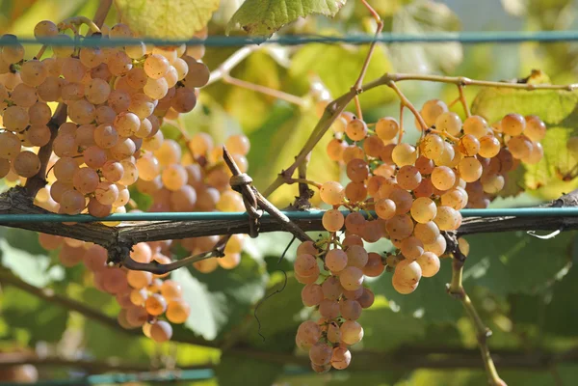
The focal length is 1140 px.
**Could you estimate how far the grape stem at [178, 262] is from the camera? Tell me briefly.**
Roughly 624 millimeters from the viewpoint.

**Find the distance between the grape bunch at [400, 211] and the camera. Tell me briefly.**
609 millimeters.

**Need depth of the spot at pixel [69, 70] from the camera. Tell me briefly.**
Roughly 615 millimeters from the viewpoint.

